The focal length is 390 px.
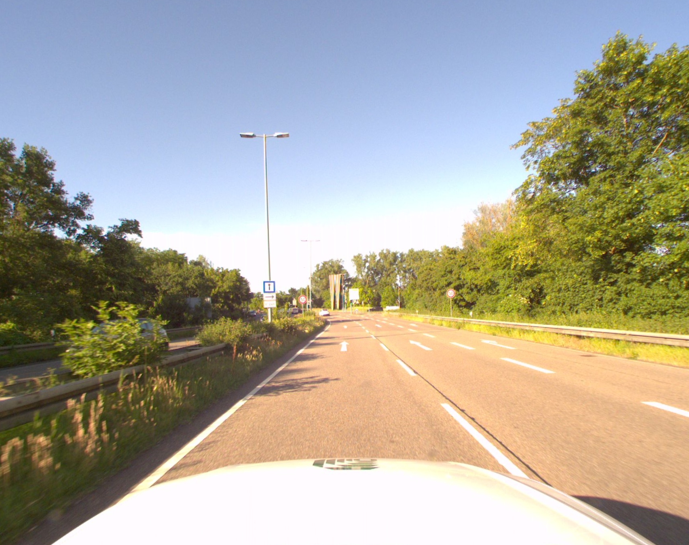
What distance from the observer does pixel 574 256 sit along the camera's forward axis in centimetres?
2462

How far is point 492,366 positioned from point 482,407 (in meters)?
4.68

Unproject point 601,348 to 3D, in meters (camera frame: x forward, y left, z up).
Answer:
(13.04, -8.58, -2.53)

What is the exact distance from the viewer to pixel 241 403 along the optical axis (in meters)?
6.37

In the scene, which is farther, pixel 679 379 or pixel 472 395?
pixel 679 379

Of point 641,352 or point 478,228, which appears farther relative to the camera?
point 478,228

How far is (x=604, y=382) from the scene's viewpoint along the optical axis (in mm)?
7932

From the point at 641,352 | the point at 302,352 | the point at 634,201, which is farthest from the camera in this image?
the point at 634,201

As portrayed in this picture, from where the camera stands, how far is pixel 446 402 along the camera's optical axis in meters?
6.42

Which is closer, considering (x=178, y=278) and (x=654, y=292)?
(x=654, y=292)

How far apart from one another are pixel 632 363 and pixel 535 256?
21159mm

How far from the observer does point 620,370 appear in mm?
9463

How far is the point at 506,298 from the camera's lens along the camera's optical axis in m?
29.9

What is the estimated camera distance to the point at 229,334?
1080 centimetres

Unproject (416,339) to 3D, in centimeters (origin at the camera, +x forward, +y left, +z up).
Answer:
(2028, -375, -348)

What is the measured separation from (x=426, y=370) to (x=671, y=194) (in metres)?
13.3

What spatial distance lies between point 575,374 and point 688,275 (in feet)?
36.9

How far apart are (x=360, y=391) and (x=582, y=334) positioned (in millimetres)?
11591

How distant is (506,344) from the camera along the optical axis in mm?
17098

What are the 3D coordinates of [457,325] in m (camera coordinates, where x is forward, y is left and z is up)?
(29.91, -8.63, -4.05)

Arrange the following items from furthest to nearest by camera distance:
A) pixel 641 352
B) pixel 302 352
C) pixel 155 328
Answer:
pixel 302 352 > pixel 641 352 > pixel 155 328

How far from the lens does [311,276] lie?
49.1m

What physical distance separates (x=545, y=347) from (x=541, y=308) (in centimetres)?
1299
